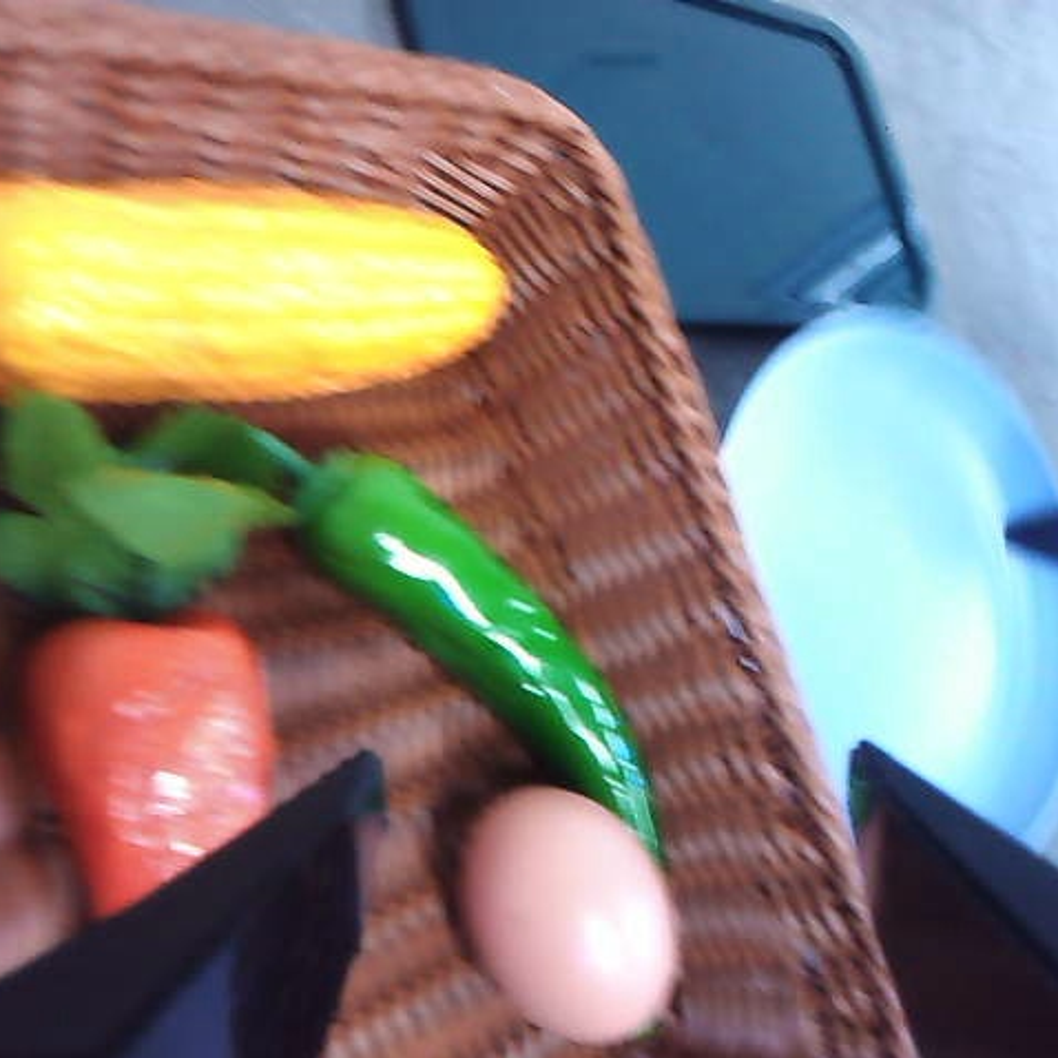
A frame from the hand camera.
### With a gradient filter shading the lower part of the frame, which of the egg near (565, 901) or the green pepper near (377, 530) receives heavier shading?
the egg

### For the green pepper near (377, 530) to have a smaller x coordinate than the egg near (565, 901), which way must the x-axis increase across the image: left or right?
right

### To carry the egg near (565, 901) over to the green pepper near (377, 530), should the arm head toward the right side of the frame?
no

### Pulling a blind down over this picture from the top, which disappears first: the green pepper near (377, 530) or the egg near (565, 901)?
the green pepper

